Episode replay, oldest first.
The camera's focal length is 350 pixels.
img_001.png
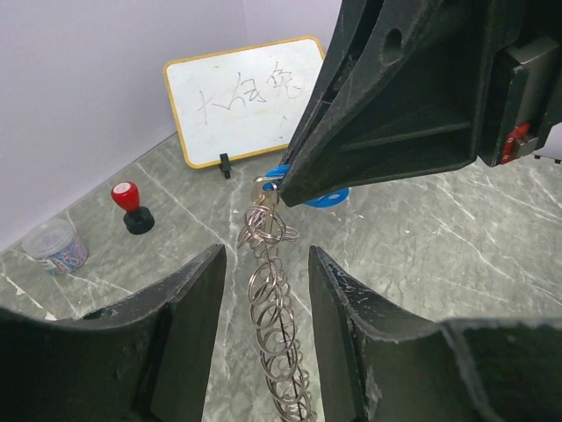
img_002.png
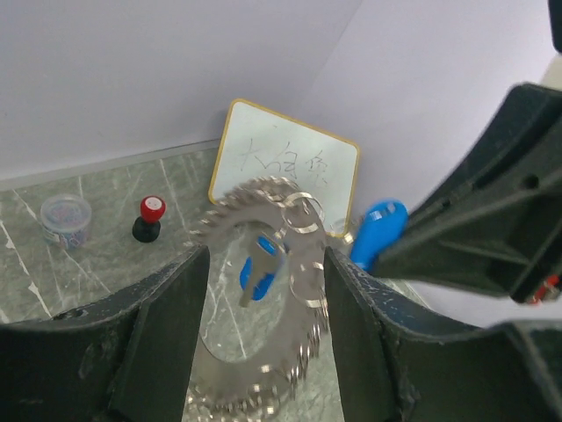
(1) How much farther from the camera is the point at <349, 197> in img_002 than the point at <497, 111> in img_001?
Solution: 63.0cm
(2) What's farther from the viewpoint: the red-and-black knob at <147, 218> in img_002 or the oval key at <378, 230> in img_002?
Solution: the red-and-black knob
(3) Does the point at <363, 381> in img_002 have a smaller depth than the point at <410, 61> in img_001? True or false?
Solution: true
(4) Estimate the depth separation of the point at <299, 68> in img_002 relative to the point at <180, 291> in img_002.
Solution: 66.5cm
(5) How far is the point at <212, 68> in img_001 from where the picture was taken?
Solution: 62.3cm
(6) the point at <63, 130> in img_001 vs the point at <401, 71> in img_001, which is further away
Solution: the point at <63, 130> in img_001
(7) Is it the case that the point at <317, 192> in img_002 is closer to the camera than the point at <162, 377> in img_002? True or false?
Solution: false
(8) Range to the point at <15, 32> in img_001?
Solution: 45.4cm
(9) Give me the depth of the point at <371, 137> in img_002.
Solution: 78.6cm
